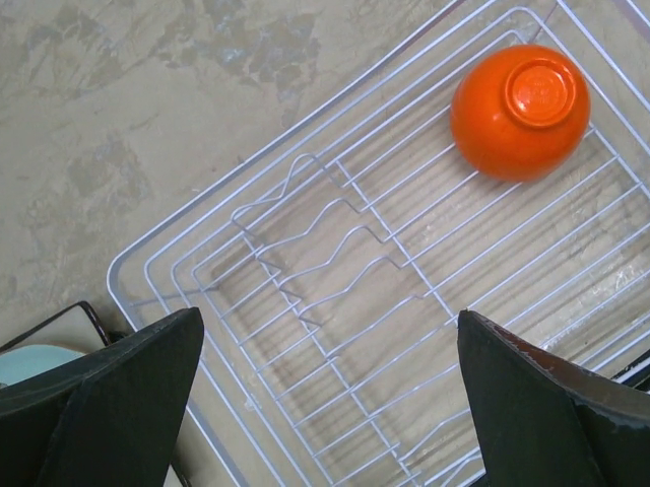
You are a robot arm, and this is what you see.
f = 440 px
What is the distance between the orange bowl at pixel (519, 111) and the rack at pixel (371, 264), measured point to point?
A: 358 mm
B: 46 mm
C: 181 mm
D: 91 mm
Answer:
C
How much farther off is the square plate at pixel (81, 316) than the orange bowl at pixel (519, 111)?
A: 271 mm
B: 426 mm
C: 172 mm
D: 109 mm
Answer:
D
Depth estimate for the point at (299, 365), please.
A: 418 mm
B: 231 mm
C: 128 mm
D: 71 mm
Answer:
A
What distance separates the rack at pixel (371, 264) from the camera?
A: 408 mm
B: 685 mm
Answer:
A
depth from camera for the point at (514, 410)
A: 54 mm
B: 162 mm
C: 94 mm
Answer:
C
